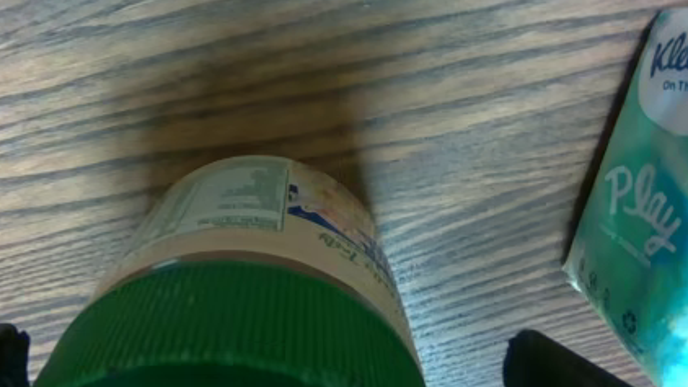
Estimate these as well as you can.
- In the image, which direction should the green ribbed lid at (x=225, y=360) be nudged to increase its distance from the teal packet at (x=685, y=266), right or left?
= left
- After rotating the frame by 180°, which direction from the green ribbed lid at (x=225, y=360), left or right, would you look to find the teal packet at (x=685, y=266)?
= left
